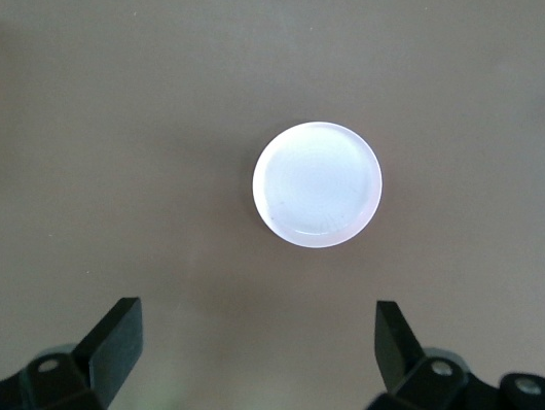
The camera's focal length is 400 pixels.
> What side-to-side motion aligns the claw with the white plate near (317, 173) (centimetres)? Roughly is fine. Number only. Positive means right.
6
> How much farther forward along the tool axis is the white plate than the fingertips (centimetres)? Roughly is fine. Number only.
42
